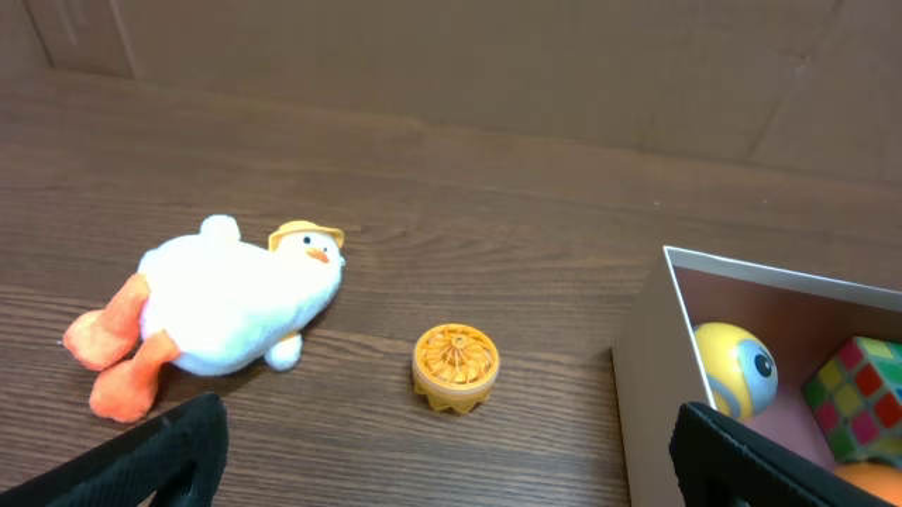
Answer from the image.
- How far in the gripper's pointing direction does the yellow-green ball lie beyond the fingertips?
[A] 0.062 m
[B] 0.278 m
[C] 0.586 m
[D] 0.132 m
- [D] 0.132 m
- How far in the gripper's pointing direction does the duck lie beyond the fingertips?
[A] 0.131 m
[B] 0.184 m
- [A] 0.131 m
- How far in the gripper's pointing direction does the coloured puzzle cube lie beyond the fingertips?
[A] 0.137 m
[B] 0.300 m
- [A] 0.137 m
- How far in the gripper's pointing direction does the yellow disc lie beyond the fingertips?
[A] 0.151 m
[B] 0.101 m
- [A] 0.151 m
- Sideways adjustment for the yellow-green ball?
[A] 0.160 m to the right
[B] 0.160 m to the left
- [A] 0.160 m to the right
- Would lining up on the coloured puzzle cube mean heading right?
[A] No
[B] Yes
- [B] Yes
